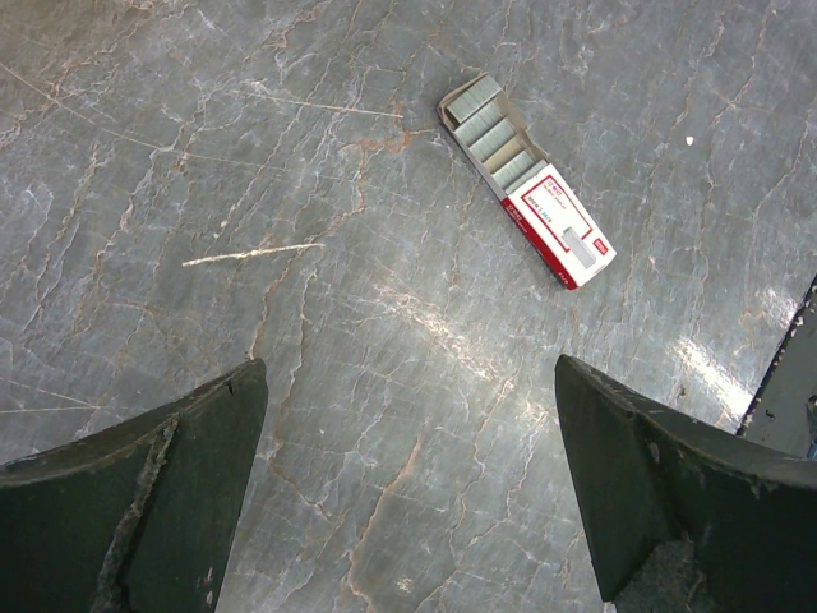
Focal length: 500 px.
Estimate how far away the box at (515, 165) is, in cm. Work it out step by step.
Physical size ≈ 13.4 cm
Edge pixels: (460, 88), (594, 275)
Size in the image = √((594 − 460)² + (275 − 88)²) = 230 px
Distance from the camera = focal length × physical size / size in the image = 500 × 13.4 / 230 = 29.1 cm
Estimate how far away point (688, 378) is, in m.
0.33
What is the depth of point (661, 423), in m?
0.09
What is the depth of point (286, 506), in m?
0.24
